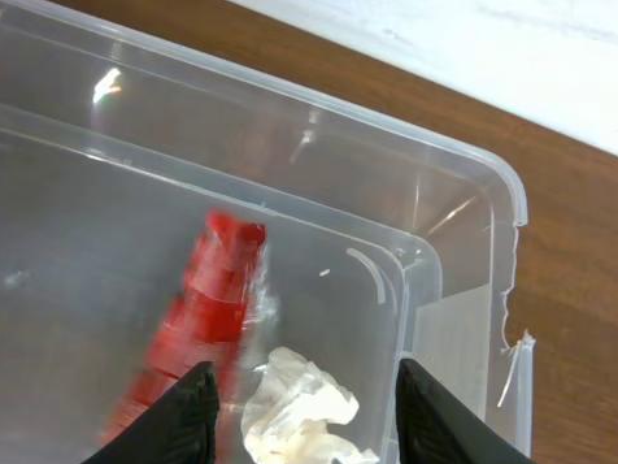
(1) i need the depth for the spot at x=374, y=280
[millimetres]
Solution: I'd estimate 259 millimetres.
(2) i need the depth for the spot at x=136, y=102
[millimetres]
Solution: I'd estimate 268 millimetres.
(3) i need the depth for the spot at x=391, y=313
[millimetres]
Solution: I'd estimate 254 millimetres.
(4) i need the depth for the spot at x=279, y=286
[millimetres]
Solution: I'd estimate 246 millimetres.
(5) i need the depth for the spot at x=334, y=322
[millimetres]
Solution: I'd estimate 245 millimetres.
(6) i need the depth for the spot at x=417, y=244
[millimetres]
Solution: I'd estimate 275 millimetres.
